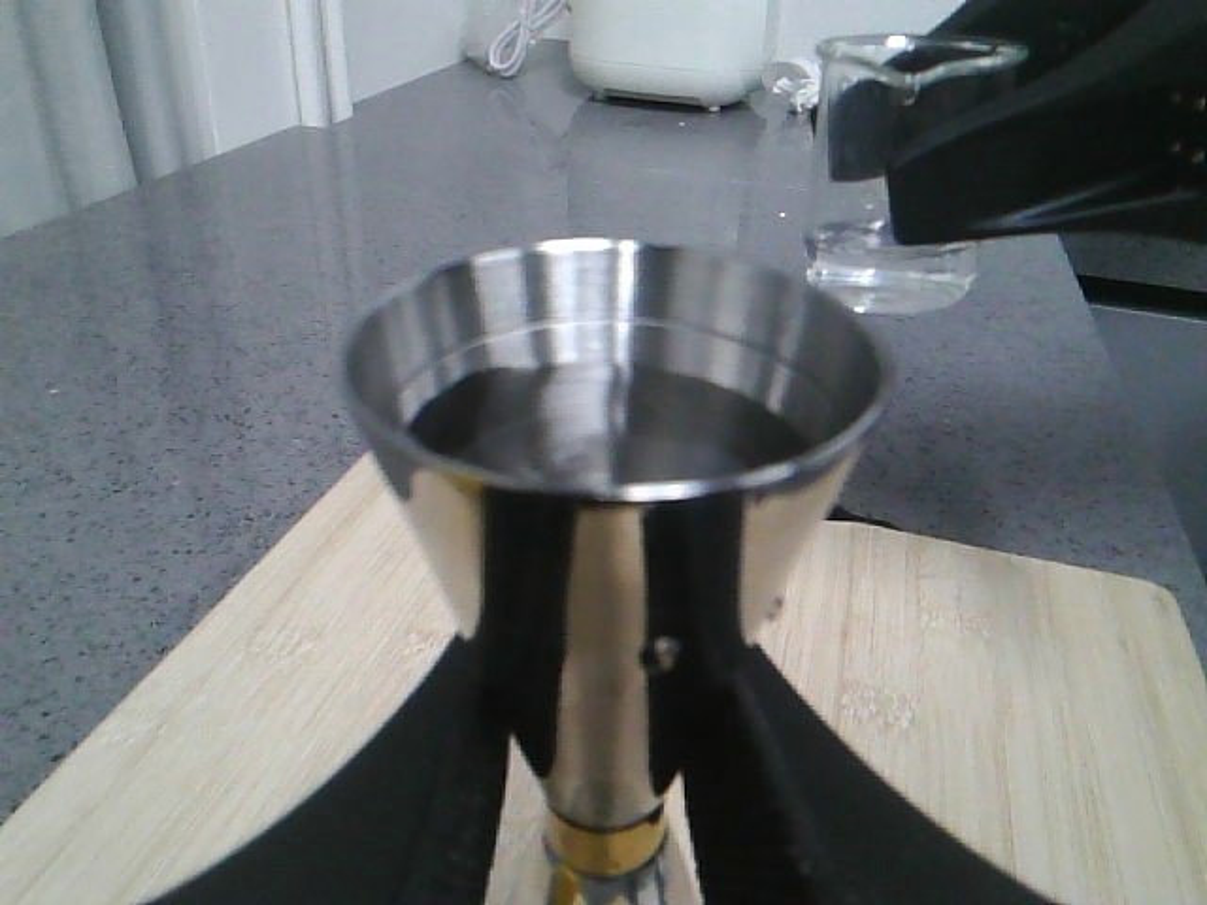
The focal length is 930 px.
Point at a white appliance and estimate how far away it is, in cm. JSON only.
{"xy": [681, 51], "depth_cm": 92.8}
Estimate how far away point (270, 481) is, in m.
0.357
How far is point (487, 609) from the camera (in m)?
0.078
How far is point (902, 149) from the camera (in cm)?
21.4
